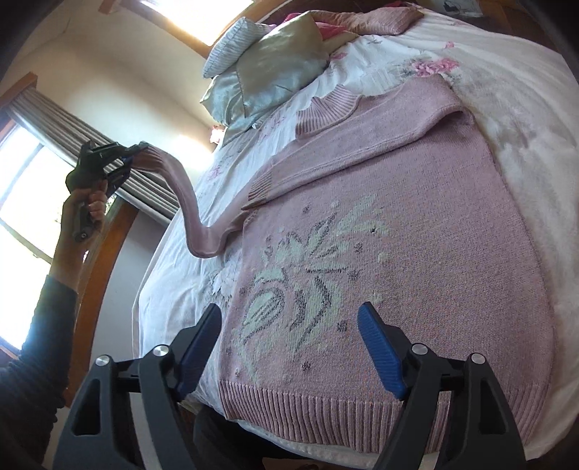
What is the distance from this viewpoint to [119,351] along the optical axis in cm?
96.7

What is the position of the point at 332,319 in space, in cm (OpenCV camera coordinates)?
(4.7, 7.6, 21.8)

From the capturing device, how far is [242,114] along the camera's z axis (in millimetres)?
890

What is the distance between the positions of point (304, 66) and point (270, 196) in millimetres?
687

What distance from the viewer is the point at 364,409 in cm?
14.9

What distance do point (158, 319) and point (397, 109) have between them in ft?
2.301

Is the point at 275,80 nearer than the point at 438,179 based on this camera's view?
No

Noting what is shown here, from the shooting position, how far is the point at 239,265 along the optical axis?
40.3 centimetres

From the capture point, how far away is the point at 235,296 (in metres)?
0.351

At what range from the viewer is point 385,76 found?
36.5 cm

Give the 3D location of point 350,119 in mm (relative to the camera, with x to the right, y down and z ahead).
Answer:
(118, -237, 356)

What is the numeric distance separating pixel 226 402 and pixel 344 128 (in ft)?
1.634

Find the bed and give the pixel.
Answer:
(524, 119)

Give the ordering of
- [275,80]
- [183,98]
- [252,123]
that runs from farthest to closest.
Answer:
[183,98], [252,123], [275,80]

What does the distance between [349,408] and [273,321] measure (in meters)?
0.146

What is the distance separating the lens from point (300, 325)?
0.794 ft

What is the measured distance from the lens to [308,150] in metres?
0.394

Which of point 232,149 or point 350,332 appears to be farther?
point 232,149
